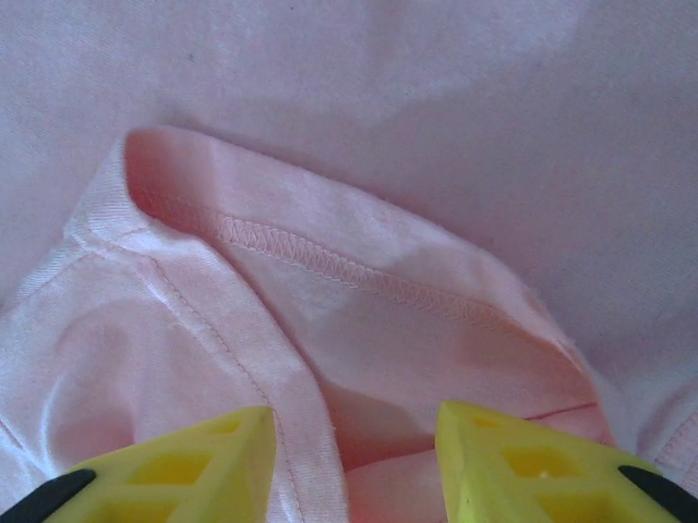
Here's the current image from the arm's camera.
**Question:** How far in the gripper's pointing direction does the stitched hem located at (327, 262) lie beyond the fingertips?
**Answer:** 25 millimeters

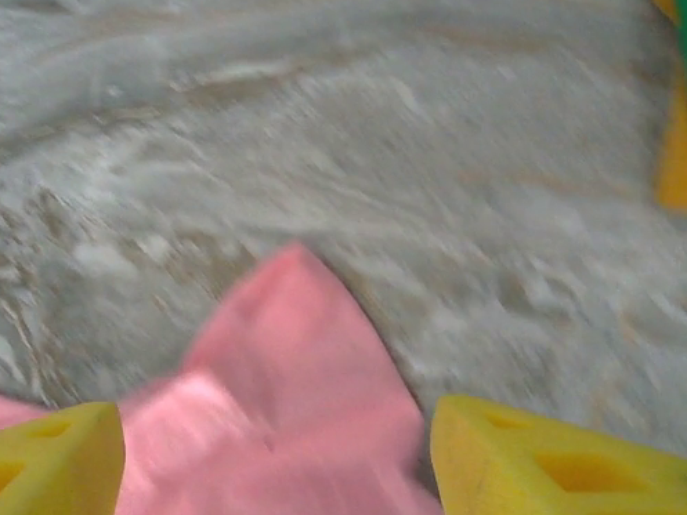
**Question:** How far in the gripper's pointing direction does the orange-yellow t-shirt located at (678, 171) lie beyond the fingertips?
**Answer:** 96 millimeters

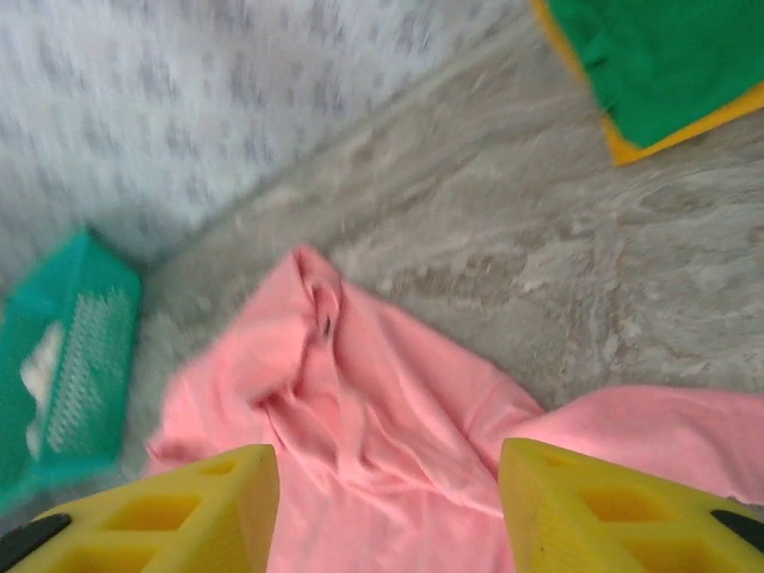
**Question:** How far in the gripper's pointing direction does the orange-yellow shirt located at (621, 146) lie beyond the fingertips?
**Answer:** 253 millimeters

